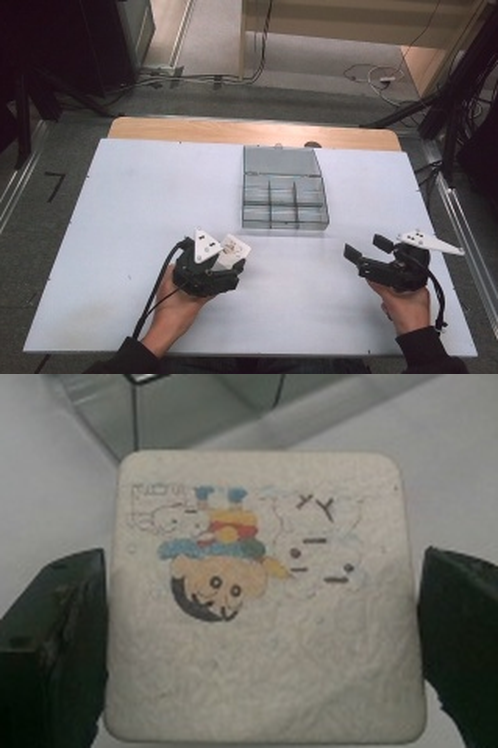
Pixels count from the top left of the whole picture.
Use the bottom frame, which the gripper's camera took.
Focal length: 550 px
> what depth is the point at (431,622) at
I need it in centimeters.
~9.2 cm
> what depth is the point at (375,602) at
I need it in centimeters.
~9.2 cm
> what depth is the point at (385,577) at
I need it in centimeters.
~9.4 cm
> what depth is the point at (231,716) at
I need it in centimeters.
~8.4 cm
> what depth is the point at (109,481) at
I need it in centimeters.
~19.5 cm
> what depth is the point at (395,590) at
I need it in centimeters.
~9.3 cm
